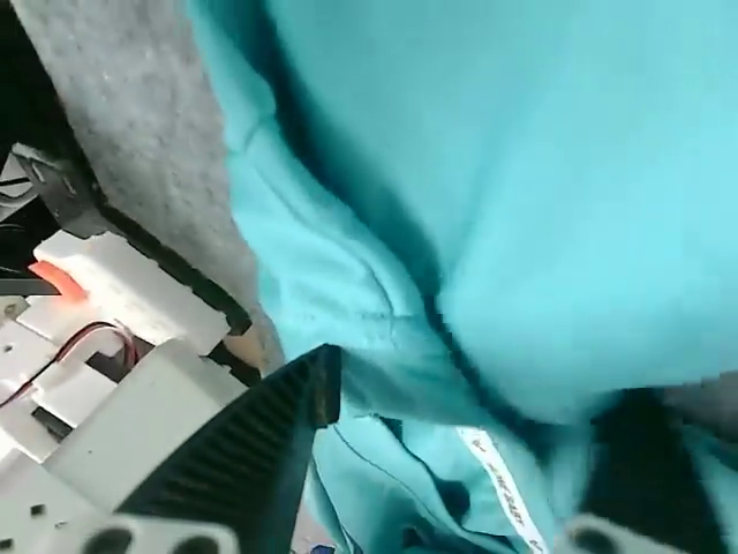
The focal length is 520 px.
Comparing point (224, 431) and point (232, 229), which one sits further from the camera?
point (232, 229)

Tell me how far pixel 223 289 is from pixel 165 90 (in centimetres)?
7.9

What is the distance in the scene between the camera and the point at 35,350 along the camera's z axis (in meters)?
0.199

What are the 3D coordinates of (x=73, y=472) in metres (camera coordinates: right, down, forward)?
(-0.101, 0.064, 0.171)

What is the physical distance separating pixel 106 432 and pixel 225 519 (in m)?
0.123

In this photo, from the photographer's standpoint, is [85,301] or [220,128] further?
[85,301]

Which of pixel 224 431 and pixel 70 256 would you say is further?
pixel 70 256

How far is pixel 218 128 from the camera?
0.418 feet

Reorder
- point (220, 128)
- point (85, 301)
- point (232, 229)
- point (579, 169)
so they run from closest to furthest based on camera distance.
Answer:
point (579, 169)
point (220, 128)
point (232, 229)
point (85, 301)

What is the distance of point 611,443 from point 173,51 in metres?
0.122

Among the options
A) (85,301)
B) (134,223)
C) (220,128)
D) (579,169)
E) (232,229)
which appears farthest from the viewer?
(85,301)

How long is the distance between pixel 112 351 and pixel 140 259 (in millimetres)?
45

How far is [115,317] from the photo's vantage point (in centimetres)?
21.0

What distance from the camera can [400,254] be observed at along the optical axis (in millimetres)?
113

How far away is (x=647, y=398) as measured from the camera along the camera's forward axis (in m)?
0.107

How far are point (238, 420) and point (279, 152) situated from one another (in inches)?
2.12

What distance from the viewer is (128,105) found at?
14.0 centimetres

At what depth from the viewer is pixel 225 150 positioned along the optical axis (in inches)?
5.19

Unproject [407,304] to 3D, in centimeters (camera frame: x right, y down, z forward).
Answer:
(0.6, 0.6, 11.4)

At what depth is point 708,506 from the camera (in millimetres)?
79

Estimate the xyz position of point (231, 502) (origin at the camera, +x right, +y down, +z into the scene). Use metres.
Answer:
(-0.024, 0.037, 0.085)

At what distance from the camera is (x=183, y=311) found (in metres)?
0.190

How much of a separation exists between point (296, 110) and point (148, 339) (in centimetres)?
14.4
